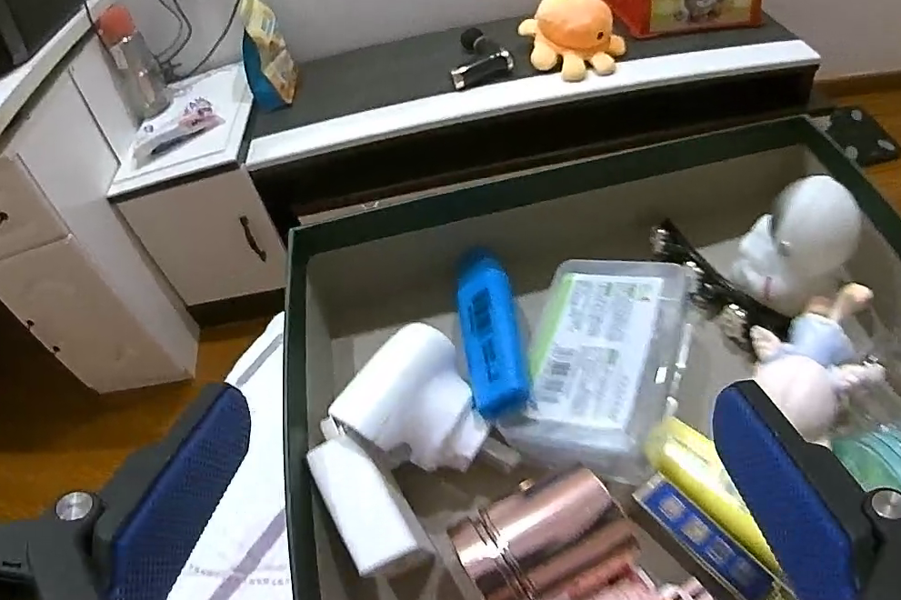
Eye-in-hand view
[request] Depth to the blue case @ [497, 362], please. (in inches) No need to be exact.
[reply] 8
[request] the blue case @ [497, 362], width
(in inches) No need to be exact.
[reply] 1
